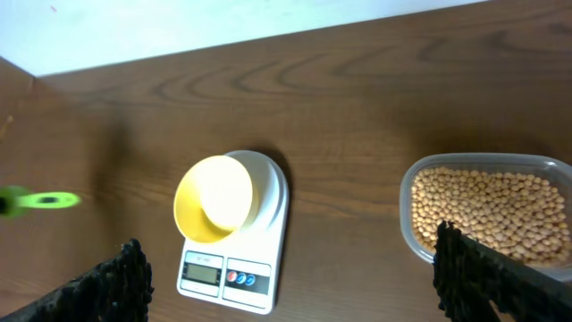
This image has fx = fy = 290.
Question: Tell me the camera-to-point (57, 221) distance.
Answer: 0.587 meters.

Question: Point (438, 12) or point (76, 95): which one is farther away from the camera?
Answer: Point (76, 95).

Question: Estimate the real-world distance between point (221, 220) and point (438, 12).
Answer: 0.474 meters.

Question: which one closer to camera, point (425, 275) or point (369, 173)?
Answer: Point (425, 275).

